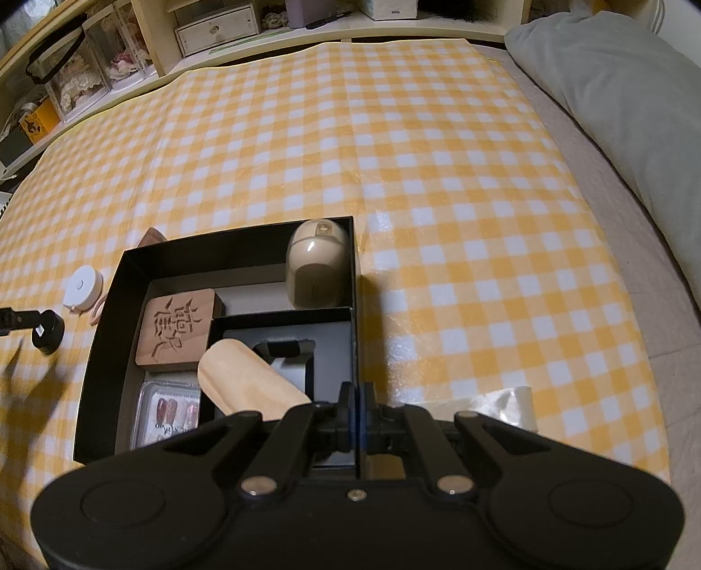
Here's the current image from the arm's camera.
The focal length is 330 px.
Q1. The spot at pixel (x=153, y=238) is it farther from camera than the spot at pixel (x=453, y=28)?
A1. nope

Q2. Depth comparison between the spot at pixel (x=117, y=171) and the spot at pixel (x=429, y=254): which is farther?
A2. the spot at pixel (x=117, y=171)

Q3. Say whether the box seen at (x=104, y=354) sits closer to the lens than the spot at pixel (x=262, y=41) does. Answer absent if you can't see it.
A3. yep

